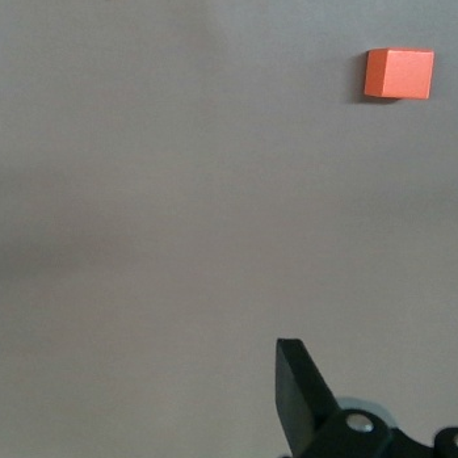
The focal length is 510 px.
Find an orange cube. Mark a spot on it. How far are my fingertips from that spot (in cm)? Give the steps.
Where the fingertips would meet: pixel (128, 350), depth: about 16.4 cm
Orange cube: pixel (398, 74), depth: about 51.0 cm
Forward = object depth - fingertip depth = 51.0 - 16.4 = 34.6 cm
Right of the fingertips: about 25.0 cm
Down from the fingertips: about -14.7 cm
Total distance = sqrt(forward^2 + right^2 + down^2) = sqrt(34.6^2 + 25.0^2 + (-14.7)^2) = 45.1 cm
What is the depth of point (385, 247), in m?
0.590
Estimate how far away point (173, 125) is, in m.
0.566
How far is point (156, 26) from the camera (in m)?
0.548
